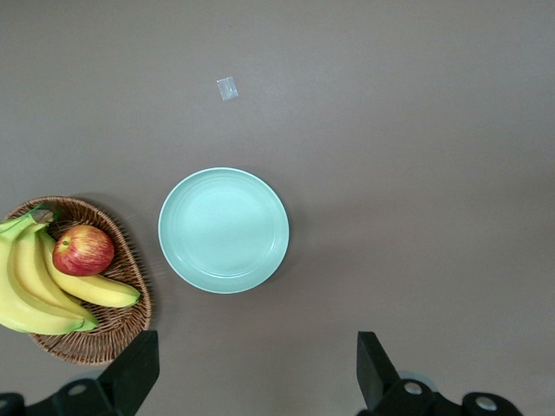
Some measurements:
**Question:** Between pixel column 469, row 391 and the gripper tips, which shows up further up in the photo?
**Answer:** the gripper tips

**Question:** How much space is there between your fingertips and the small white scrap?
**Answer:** 41.6 cm

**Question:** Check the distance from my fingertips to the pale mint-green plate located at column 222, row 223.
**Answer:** 37.7 cm

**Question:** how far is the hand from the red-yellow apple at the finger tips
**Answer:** 39.3 cm

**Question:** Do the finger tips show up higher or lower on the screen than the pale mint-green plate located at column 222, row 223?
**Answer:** lower

